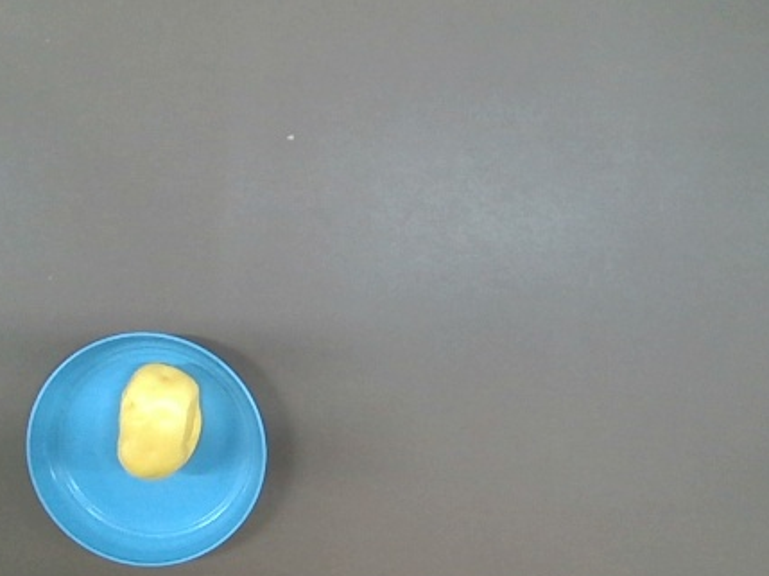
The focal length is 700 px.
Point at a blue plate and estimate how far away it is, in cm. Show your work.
Pixel: (135, 521)
Edge pixels: (27, 449), (266, 449)
Size in the image = 266 - 27 = 239 px
Physical size: about 19.6 cm
Distance from the camera = focal length * physical size / size in the image = 700 * 19.6 / 239 = 57.4 cm
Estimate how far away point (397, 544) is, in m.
0.61
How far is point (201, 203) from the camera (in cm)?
56.9
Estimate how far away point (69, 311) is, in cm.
57.8
